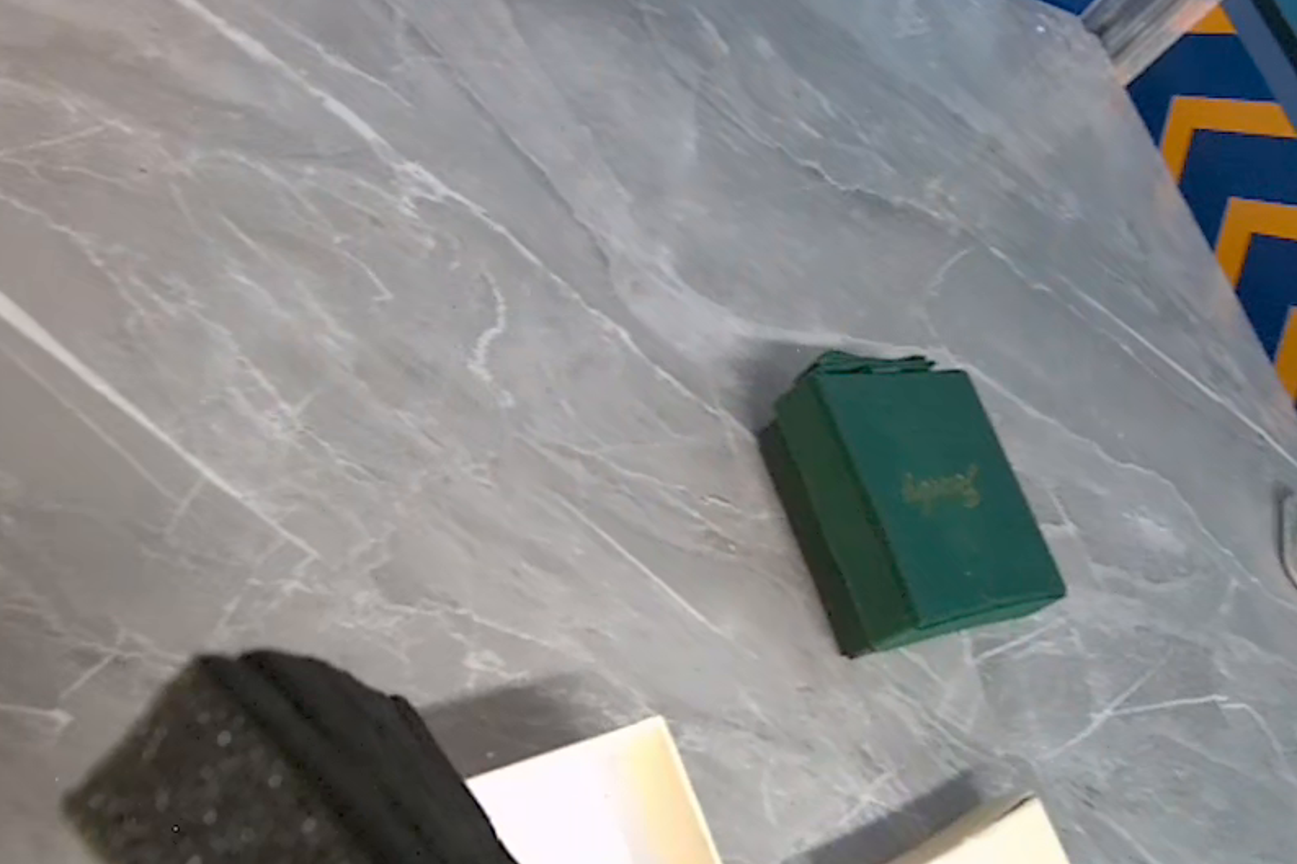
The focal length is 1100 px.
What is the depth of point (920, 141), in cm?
53.9
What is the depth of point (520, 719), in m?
0.290
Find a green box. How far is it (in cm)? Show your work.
Pixel: (930, 559)
Endpoints: (846, 354), (957, 630)
Size in the image = sqrt((957 - 846)**2 + (630 - 354)**2) = 297 px
Physical size ~ 9.5 cm
Depth = focal length * physical size / size in the image = 1100 * 9.5 / 297 = 35.2 cm
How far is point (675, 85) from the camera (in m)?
0.448
